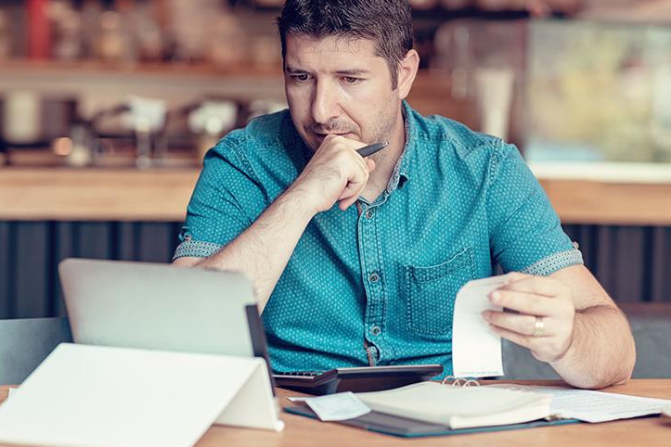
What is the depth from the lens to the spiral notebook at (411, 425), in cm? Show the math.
Edge pixels: (290, 401), (577, 422)
True span parallel to the image plane ~ 34.4 cm
Span in the image = sqrt((577 - 290)**2 + (422 - 401)**2) = 288 px
Focal length ~ 1160 px
Depth = focal length * true span / span in the image = 1160 * 34.4 / 288 = 138.6 cm
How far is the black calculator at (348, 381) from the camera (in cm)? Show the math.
Edge pixels: (275, 385), (441, 374)
True span parallel to the image plane ~ 22.1 cm
Span in the image = sqrt((441 - 275)**2 + (385 - 374)**2) = 166 px
Depth = focal length * true span / span in the image = 1160 * 22.1 / 166 = 154.4 cm
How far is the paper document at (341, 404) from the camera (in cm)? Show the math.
Edge pixels: (303, 399), (371, 409)
True span parallel to the image plane ~ 8.4 cm
Span in the image = sqrt((371 - 303)**2 + (409 - 399)**2) = 69 px
Depth = focal length * true span / span in the image = 1160 * 8.4 / 69 = 141.2 cm
